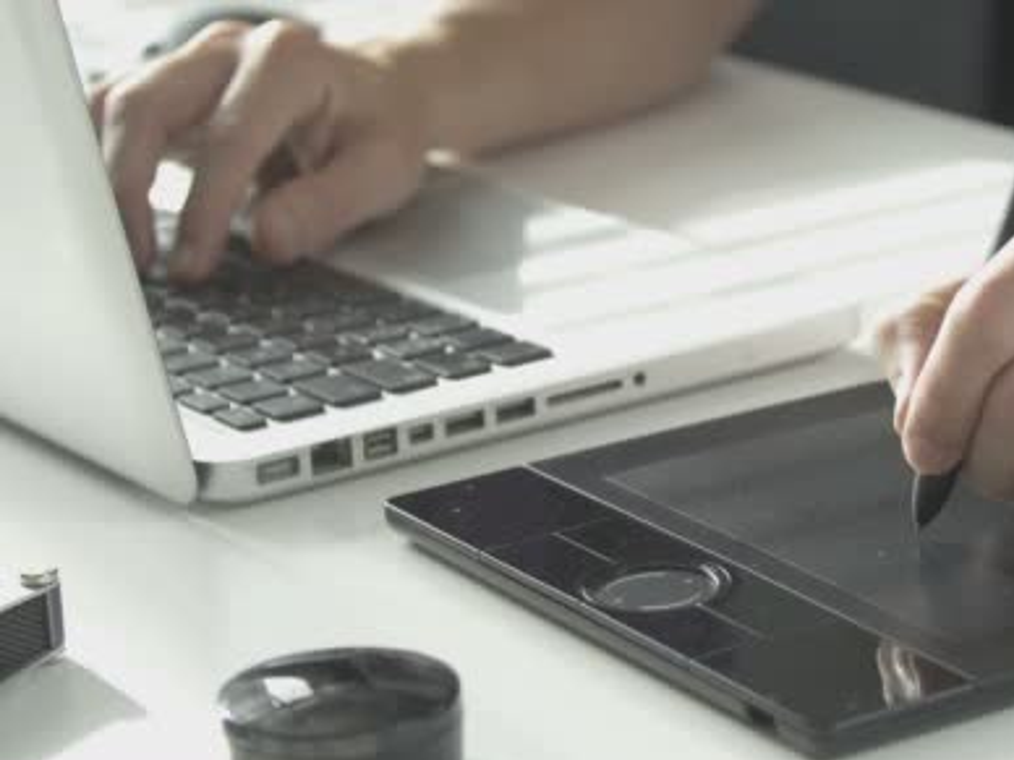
- what depth is the black round container near (343, 732) at
Answer in cm. Round it. Just the number.
= 90
- Range to the laptop keyboard near (307, 340) (cm)? Round it. Just the number.
= 118
- Tell me how far into the scene point (432, 557) sits, measured from the camera. Answer in cm. Round it. Just the number.
= 105
